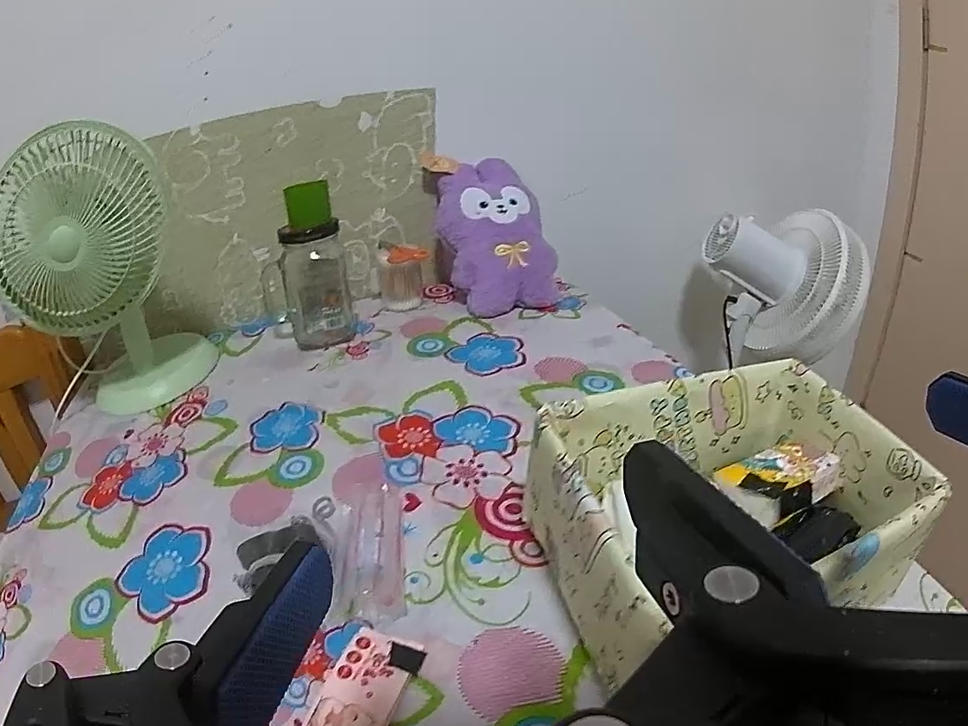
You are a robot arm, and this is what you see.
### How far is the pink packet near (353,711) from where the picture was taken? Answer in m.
0.219

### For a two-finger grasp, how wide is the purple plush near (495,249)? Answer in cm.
11.5

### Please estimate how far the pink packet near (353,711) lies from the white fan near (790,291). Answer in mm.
806

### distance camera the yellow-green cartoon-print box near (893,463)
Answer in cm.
25.5

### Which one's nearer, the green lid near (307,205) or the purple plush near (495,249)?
green lid

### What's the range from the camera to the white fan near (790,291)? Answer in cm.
75.7

